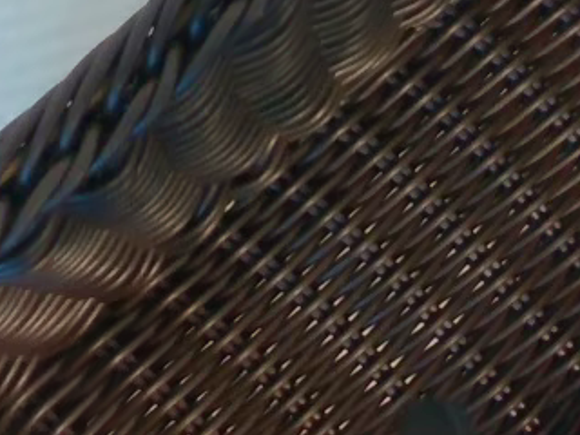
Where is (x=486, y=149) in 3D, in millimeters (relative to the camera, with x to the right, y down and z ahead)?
(62, -21, 293)

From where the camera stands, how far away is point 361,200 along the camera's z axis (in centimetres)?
29.0

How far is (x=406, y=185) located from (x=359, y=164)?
0.017 m

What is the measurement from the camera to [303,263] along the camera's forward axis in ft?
0.954

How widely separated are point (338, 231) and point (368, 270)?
1.6 cm

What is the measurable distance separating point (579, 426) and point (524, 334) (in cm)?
3.6

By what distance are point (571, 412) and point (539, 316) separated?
34 mm

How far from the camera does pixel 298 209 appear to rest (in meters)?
0.288

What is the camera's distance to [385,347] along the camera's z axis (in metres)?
0.298

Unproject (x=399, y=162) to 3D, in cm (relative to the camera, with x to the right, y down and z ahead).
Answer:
(3.4, -1.7, 29.0)

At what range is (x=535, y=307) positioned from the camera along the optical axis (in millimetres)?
303

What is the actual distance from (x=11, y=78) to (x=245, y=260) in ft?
0.289

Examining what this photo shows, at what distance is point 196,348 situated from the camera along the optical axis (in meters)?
0.290

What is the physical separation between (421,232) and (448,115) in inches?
1.49

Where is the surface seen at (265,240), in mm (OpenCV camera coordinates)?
(-7, 7, 288)

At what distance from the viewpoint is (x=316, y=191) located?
288mm

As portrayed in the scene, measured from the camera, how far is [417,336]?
299mm

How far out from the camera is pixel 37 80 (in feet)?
0.916
